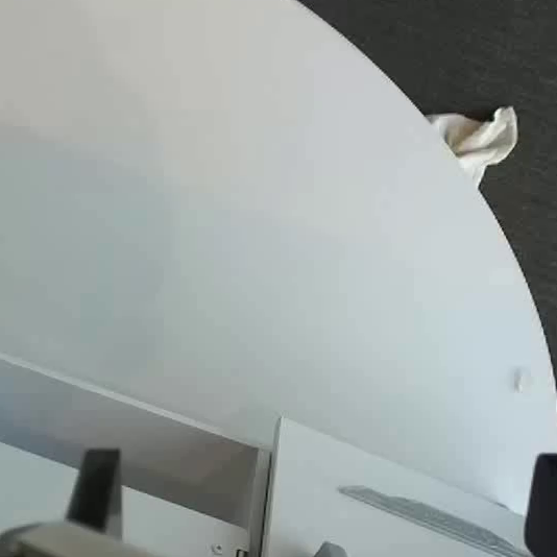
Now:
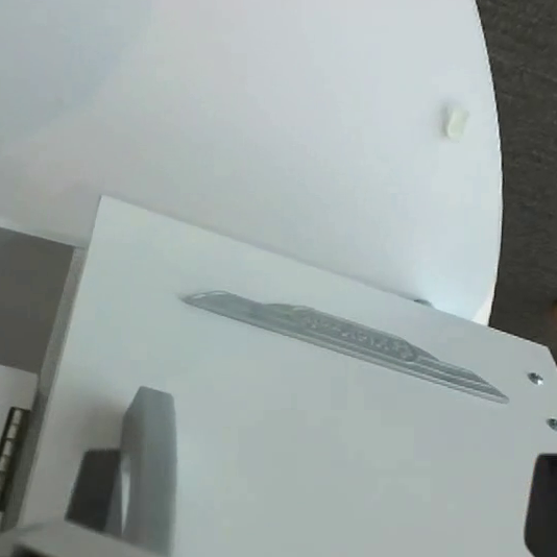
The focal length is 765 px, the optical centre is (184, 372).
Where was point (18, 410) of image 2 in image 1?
[241, 551]
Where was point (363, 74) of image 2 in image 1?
[459, 347]
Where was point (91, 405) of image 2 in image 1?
[292, 551]
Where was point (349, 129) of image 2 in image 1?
[448, 381]
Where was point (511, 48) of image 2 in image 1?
out of view
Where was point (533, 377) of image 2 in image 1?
out of view
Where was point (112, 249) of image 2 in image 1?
[290, 453]
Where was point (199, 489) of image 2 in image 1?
out of view
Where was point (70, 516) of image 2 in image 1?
on the gripper
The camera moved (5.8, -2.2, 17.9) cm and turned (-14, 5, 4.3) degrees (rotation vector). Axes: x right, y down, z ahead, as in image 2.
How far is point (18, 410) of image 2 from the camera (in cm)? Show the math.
Match in image 1: (241, 551)
Lens distortion: small
Corrected for the turn = (241, 551) rotated by (14, -5, -4.3) degrees = (179, 359)
Parallax in x = 179 - 18 = 161 px
Pixels from centre = 179 - 184 = -5 px
Depth = (focal length * move right - pixels from centre * move ahead) / parallax = (765 * 5.8 - (-5) * 17.9) / 161 = (4437 - (-89.5)) / 161 = 4526.5 / 161 = 28.1 cm
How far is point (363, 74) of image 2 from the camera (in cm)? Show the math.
Match in image 1: (459, 347)
Lens distortion: small
Corrected for the turn = (459, 347) rotated by (14, -5, -4.3) degrees = (385, 139)
Parallax in y = 139 - 74 = 65 px
Pixels from centre = 139 - 372 = -233 px
Depth = (focal length * move down - pixels from centre * move ahead) / parallax = (765 * (-2.2) - (-233) * 17.9) / 65 = (-1683 - (-4170.7)) / 65 = 2487.7 / 65 = 38.3 cm
